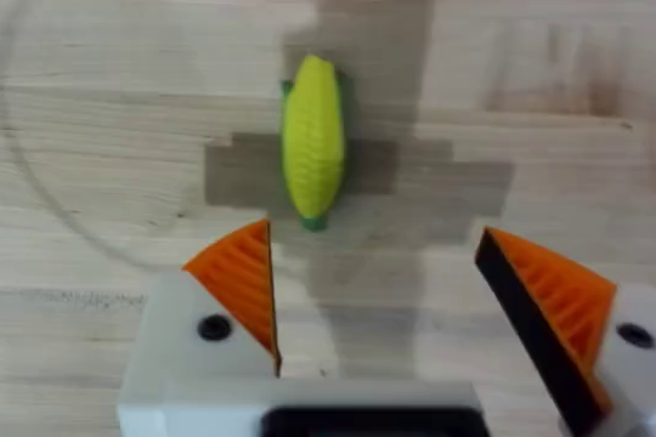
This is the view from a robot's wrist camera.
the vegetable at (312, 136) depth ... 9 in
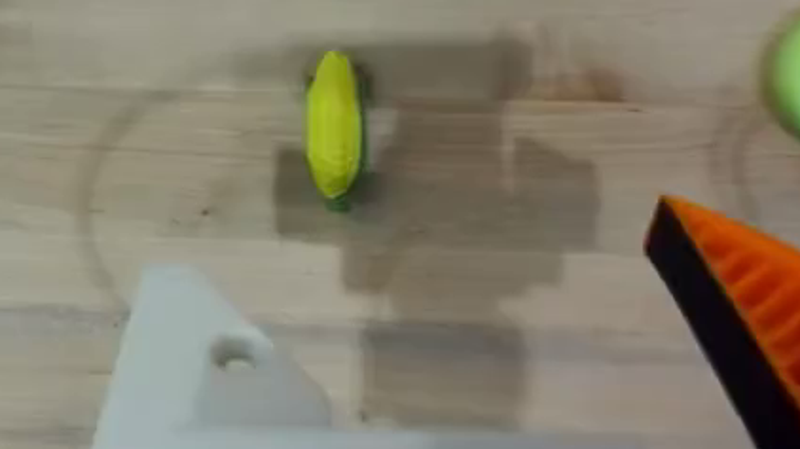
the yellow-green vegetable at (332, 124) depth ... 15 in
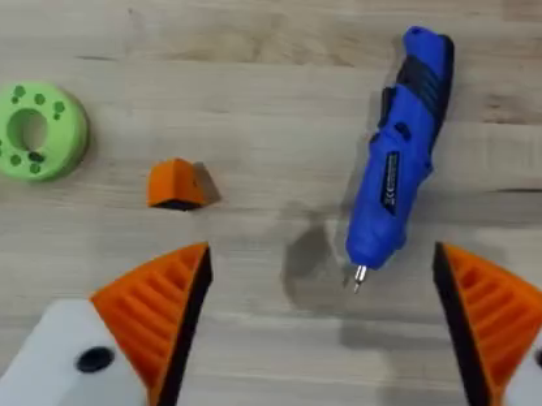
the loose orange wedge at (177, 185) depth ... 14 in
